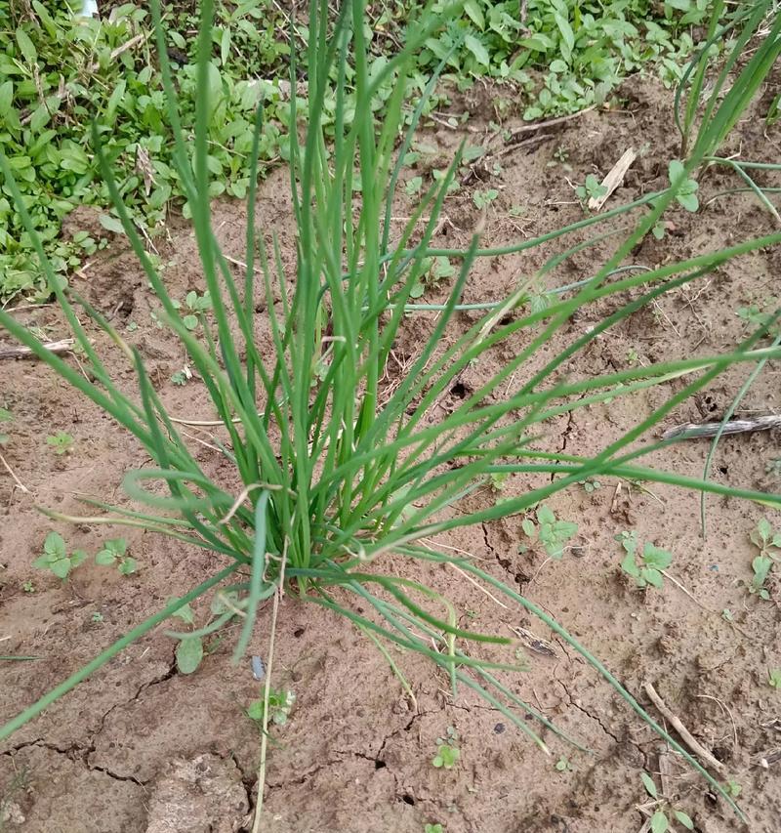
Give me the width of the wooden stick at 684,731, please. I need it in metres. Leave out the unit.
0.005

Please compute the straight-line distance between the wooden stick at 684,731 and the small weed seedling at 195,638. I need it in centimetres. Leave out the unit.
28.0

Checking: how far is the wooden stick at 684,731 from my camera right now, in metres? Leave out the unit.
0.536

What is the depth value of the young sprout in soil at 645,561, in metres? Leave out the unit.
0.581

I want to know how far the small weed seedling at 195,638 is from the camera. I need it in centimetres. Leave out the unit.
54.2

